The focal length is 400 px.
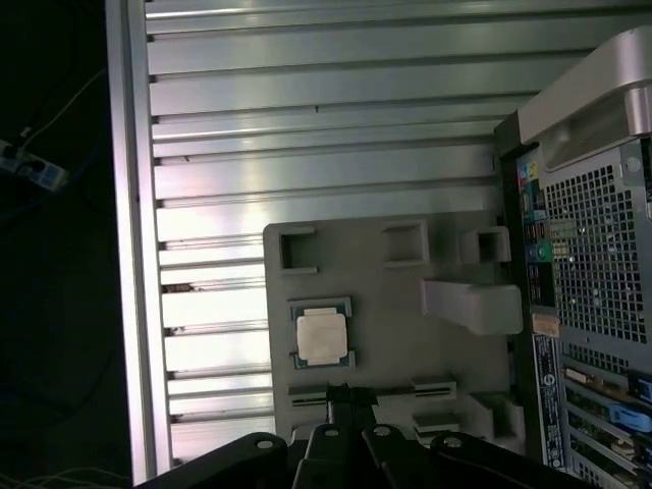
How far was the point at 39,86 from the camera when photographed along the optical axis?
1202 millimetres

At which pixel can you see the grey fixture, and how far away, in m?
(398, 336), 0.368 m

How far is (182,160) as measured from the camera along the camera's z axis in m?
0.378

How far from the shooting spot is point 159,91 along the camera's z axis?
377 millimetres

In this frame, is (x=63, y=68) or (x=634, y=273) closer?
(x=634, y=273)

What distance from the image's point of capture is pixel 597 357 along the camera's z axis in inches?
11.14

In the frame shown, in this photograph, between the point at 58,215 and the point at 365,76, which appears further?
the point at 58,215

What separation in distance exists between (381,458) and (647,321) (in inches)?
8.67

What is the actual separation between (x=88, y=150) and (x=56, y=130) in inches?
4.46

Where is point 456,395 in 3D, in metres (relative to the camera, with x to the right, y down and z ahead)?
(0.120, 0.134, 0.366)

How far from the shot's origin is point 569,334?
1.005ft

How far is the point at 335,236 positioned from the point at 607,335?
8.58 inches

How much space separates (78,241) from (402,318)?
1.139 metres

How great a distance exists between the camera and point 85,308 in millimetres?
1173

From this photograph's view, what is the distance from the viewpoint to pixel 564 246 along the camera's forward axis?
1.005 feet

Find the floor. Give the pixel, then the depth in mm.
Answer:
(50,307), 1168 mm

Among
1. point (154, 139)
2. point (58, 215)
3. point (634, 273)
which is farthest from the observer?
point (58, 215)

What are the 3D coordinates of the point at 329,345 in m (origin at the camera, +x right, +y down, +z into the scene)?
(0.003, 0.084, 0.351)

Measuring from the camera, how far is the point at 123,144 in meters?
0.372
